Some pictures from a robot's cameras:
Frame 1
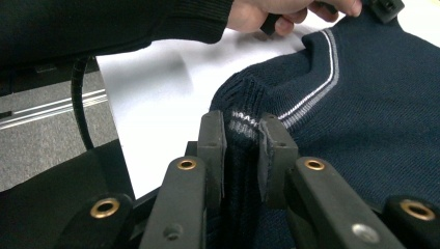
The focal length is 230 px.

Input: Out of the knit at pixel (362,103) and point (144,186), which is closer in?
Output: Comparing the knit at pixel (362,103) with point (144,186), the nearer to the camera is point (144,186).
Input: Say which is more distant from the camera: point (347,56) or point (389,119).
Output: Of point (347,56) and point (389,119), the camera is farther from point (347,56).
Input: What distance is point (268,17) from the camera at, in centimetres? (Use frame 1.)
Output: The distance between the camera and point (268,17) comes out to 22.3 cm.
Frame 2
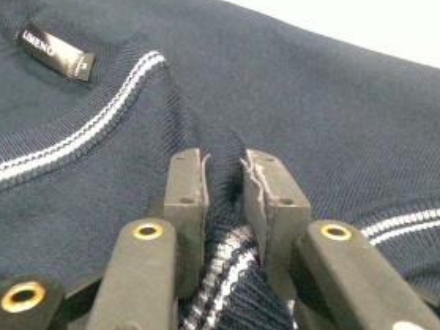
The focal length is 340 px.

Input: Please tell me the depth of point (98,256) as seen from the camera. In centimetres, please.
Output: Point (98,256) sits 10.4 cm from the camera.
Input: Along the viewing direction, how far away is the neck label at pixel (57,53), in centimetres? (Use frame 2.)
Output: From where the picture was taken, the neck label at pixel (57,53) is about 18.6 cm away.
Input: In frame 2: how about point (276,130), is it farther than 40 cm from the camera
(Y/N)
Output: N
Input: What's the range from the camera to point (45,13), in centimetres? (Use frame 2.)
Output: The estimated depth of point (45,13) from the camera is 20.1 cm.
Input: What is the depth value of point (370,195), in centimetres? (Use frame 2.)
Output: In camera coordinates, point (370,195) has a depth of 15.4 cm.
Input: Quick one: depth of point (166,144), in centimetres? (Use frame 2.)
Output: From where the picture was taken, point (166,144) is about 13.1 cm away.
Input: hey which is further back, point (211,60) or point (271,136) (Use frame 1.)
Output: When point (211,60) and point (271,136) are compared by camera distance, the farther is point (211,60).
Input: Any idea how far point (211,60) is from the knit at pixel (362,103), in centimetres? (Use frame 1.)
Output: The Euclidean distance from point (211,60) to the knit at pixel (362,103) measures 14.8 cm.
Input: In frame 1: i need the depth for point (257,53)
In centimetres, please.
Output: Point (257,53) sits 24.8 cm from the camera.
